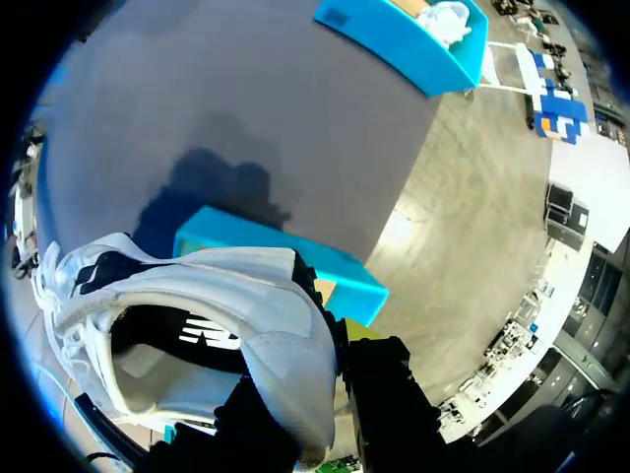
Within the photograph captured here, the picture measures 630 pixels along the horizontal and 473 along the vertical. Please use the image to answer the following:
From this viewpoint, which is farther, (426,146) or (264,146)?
(426,146)

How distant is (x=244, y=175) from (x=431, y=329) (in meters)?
2.662

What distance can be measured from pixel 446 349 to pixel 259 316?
3.741m

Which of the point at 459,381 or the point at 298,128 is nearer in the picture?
the point at 298,128

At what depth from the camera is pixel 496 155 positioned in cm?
157.8

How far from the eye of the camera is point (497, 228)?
2.009 m

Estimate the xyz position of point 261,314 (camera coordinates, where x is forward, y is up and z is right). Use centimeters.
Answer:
(7.4, -2.8, -2.6)

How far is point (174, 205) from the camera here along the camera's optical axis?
27.8cm

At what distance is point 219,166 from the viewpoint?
0.284 m

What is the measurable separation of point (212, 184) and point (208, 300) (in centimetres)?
28.6

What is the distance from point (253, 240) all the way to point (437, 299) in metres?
2.238

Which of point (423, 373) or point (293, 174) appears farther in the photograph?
point (423, 373)

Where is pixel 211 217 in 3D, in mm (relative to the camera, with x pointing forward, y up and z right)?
(259, 36, -167)

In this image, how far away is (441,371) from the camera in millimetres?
3162

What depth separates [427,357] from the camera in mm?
2535

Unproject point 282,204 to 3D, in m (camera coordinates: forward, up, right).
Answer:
(0.343, 0.065, -0.080)

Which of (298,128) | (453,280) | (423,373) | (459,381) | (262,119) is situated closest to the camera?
(262,119)

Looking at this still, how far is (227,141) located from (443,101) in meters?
1.718

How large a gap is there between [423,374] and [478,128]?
146.73 inches

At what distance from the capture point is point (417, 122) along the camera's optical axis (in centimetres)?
36.1

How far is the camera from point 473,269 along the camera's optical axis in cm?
208.3

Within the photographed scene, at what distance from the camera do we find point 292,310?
0.269ft

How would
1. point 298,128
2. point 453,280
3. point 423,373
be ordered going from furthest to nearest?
point 423,373
point 453,280
point 298,128
